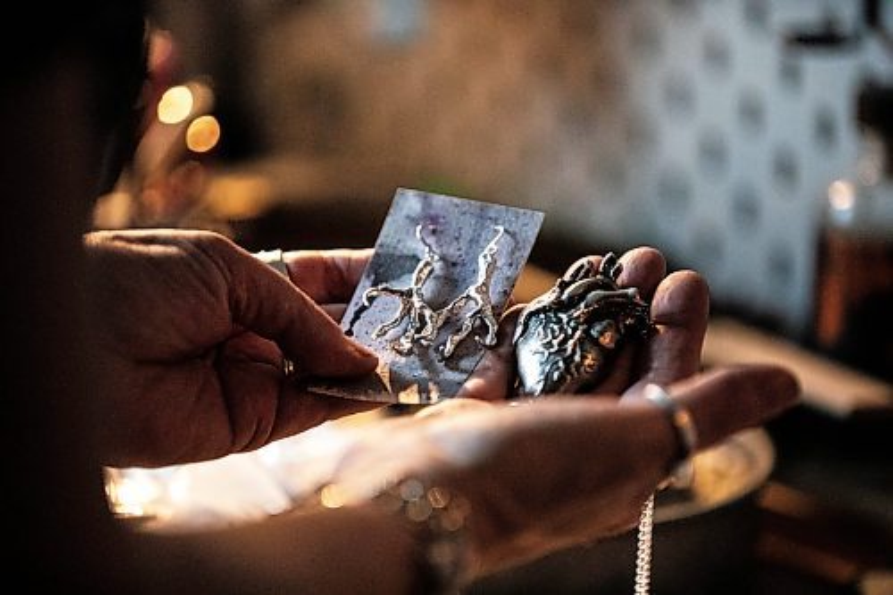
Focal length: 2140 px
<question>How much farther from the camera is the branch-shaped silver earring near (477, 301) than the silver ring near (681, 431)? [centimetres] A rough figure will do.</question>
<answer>The branch-shaped silver earring near (477, 301) is 11 cm farther back.</answer>
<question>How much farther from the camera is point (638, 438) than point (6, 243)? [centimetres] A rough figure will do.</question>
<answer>Point (638, 438) is 8 cm farther back.</answer>
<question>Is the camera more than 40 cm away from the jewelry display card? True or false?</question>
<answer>true</answer>
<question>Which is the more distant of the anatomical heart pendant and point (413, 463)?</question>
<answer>It would be the anatomical heart pendant.</answer>
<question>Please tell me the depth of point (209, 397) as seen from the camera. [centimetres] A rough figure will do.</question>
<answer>It's about 68 cm away.</answer>
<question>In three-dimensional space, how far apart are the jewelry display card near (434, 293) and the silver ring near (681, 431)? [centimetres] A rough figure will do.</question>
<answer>Best guess: 14 cm.</answer>
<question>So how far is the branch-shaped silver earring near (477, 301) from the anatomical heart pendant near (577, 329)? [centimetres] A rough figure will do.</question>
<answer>Roughly 4 cm.</answer>
